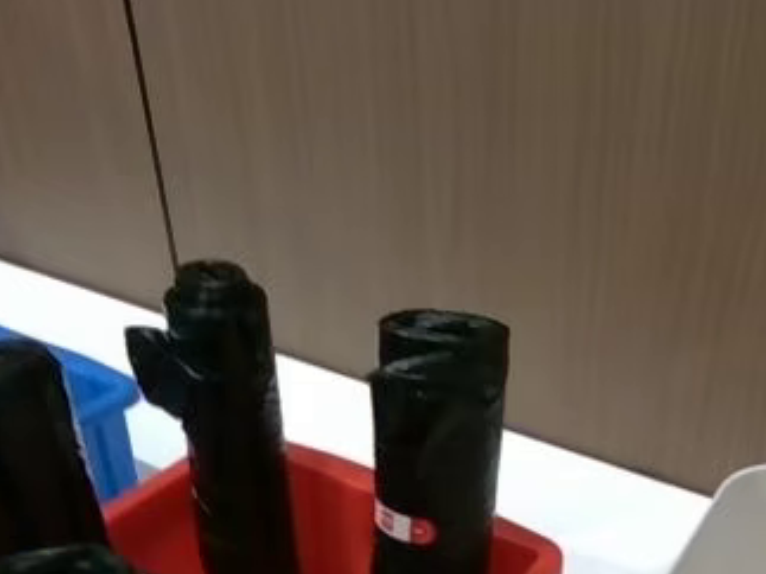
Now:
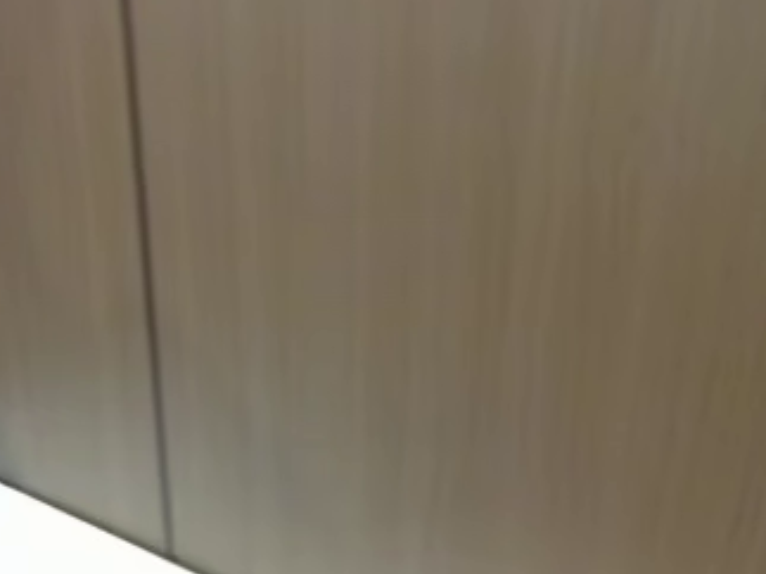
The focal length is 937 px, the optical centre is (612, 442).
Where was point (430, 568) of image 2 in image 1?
[456, 288]
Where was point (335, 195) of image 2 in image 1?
out of view
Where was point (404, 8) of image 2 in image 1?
out of view
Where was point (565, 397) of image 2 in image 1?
[592, 53]
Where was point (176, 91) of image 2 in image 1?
out of view
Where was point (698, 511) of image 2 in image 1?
[744, 169]
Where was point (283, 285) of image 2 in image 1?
out of view
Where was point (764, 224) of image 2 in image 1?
out of view
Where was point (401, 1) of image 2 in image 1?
out of view
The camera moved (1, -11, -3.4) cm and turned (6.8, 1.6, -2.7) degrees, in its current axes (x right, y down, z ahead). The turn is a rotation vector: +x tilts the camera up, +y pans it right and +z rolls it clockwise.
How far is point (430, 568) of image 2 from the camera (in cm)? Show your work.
In image 1: (456, 288)
Lens distortion: small
Corrected for the turn = (456, 288) rotated by (-6.8, -1.6, 2.7) degrees = (436, 392)
Disparity in y = 392 - 568 = -176 px
Pixels from centre = 392 - 442 = -50 px
Depth = (focal length · move down - pixels from centre · move ahead) / disparity = (937 · (-11) - (-50) · (-3.4)) / (-176) = (-10307 - 170) / (-176) = -10477 / (-176) = 59.5 cm
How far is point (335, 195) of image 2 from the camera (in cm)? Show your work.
In image 1: out of view, so can't triangulate
Depth ≈ 52.3 cm
